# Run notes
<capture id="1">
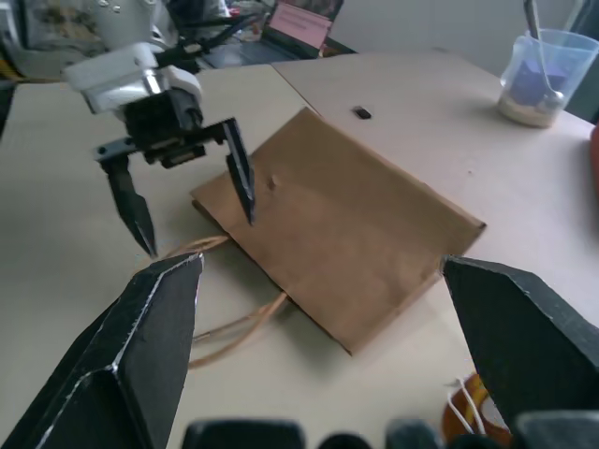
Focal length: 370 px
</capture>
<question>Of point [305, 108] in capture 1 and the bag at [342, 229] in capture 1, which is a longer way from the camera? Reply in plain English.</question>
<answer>It would be point [305, 108] in capture 1.</answer>
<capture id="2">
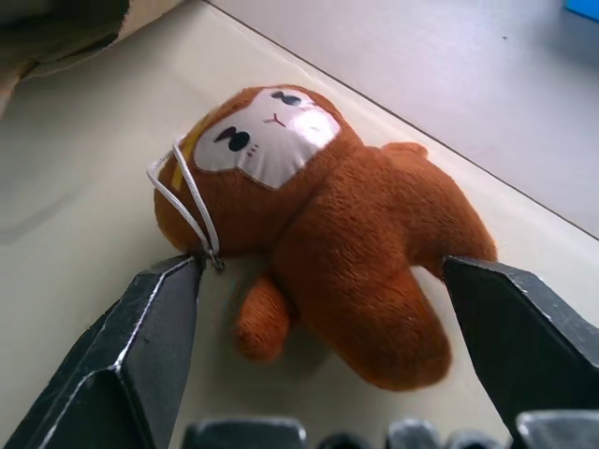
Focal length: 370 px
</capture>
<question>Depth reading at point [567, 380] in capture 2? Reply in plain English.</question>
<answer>Approximately 60 mm.</answer>
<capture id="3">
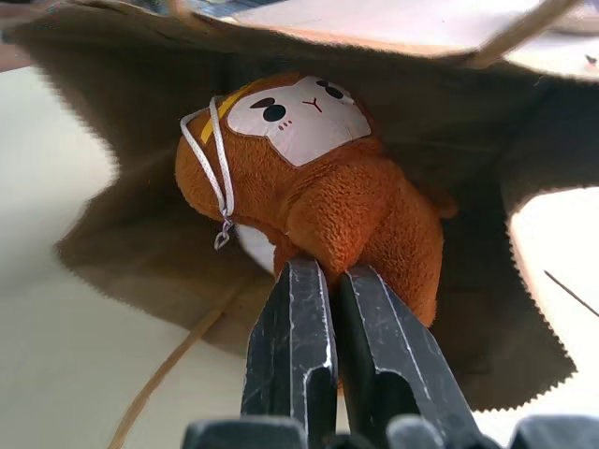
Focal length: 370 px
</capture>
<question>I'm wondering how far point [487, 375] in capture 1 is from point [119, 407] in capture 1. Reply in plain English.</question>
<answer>75 mm</answer>
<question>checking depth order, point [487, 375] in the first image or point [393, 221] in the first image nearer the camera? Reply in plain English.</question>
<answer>That's point [487, 375] in the first image.</answer>
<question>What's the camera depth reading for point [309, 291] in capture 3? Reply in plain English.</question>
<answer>Estimated at 73 mm.</answer>
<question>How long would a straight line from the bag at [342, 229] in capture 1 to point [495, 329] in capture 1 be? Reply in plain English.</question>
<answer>I'd say 229 mm.</answer>
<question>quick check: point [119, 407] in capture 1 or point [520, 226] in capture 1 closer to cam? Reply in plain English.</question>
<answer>It's point [119, 407] in capture 1.</answer>
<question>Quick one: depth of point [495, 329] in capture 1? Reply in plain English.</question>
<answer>The camera is 79 mm from point [495, 329] in capture 1.</answer>
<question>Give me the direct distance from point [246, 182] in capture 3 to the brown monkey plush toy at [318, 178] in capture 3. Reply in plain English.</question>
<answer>My estimate is 27 mm.</answer>
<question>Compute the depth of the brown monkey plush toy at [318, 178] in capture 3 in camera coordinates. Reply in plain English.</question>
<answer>103 mm from the camera.</answer>
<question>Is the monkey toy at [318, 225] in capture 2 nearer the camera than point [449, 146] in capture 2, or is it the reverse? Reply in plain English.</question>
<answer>The monkey toy at [318, 225] in capture 2 is closest.</answer>
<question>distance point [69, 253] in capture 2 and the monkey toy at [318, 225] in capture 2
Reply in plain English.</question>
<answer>Estimated: 104 mm.</answer>
